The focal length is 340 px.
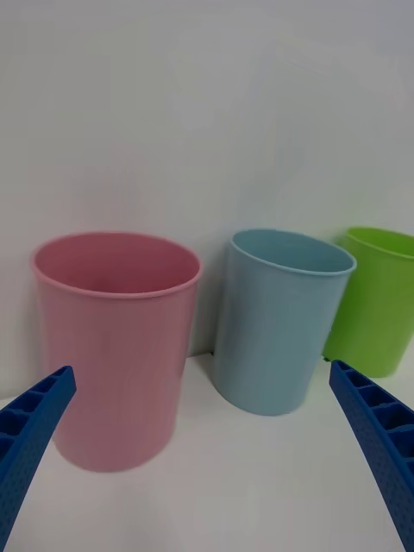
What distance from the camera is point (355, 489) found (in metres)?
0.378

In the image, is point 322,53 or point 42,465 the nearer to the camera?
point 42,465

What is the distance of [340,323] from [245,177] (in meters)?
0.298

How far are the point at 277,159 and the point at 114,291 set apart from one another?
11.52 inches

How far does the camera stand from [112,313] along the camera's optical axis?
0.275 m

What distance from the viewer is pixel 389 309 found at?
0.523m

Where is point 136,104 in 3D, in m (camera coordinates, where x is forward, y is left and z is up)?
(0.372, 0.076, 0.191)

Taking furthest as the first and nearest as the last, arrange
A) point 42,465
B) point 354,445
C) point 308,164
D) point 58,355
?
point 308,164 > point 354,445 > point 42,465 > point 58,355

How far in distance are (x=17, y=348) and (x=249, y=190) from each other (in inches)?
14.72

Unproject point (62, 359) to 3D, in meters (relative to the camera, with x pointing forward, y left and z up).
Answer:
(0.305, 0.129, -0.074)

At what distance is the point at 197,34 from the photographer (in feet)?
1.217

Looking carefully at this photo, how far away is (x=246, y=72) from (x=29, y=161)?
27.4cm

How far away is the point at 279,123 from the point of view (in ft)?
1.513

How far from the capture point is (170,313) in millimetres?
301

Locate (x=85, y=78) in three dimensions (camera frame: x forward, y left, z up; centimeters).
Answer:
(34.1, 12.2, 20.2)

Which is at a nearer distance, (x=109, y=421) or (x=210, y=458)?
(x=109, y=421)

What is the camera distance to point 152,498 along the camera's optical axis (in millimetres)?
343

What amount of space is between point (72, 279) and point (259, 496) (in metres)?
0.313

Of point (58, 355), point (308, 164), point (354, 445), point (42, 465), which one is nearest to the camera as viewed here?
point (58, 355)

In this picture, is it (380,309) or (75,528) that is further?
(380,309)

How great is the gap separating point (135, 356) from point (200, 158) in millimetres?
263

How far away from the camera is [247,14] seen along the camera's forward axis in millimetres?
386

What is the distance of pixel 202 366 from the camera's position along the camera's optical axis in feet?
1.804
